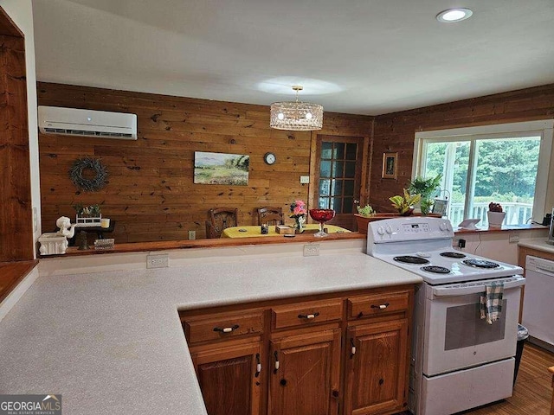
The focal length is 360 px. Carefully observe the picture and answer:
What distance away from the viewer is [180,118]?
490 centimetres

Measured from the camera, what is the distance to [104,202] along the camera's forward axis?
4.64m

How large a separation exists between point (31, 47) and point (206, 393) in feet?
6.16

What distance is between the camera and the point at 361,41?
246cm

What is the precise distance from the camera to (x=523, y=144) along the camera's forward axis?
3.84 metres

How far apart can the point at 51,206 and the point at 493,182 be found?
533cm

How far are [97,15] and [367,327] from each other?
2.45 metres

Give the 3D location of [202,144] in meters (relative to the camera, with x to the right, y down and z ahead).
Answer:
(-1.06, -0.88, 5.06)

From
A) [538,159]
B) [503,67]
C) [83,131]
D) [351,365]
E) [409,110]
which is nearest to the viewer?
[351,365]

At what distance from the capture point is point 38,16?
7.34ft

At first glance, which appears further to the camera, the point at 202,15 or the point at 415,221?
the point at 415,221

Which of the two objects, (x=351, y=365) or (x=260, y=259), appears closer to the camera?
(x=351, y=365)

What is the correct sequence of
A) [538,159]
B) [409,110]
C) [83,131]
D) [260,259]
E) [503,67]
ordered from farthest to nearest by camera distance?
[409,110], [83,131], [538,159], [503,67], [260,259]

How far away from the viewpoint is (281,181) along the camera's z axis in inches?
220

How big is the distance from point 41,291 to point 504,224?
4153 millimetres

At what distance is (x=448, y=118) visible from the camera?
4.57 m

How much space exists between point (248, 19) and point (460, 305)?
2099 mm

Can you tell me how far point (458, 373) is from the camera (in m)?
2.16

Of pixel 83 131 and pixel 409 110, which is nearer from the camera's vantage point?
pixel 83 131

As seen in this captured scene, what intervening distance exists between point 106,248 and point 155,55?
176 cm

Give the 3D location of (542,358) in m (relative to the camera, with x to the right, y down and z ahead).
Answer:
(2.18, 1.24, 2.95)

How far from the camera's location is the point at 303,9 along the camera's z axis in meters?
1.98

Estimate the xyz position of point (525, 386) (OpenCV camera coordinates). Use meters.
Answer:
(1.77, 1.28, 2.57)
